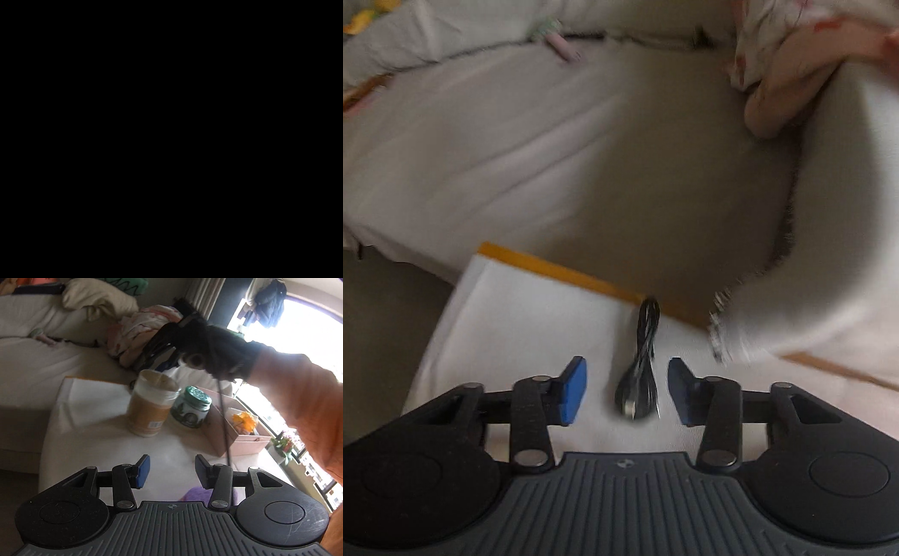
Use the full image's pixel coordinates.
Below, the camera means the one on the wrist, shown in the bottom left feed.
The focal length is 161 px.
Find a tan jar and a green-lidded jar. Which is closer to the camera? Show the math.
Tan jar: at (150, 406), depth: about 25.0 cm
Green-lidded jar: at (192, 408), depth: about 33.0 cm
Compare the depths: 25.0 < 33.0
Closer: tan jar
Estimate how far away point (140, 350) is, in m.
0.62
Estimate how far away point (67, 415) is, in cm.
23.4
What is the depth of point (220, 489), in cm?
7.2
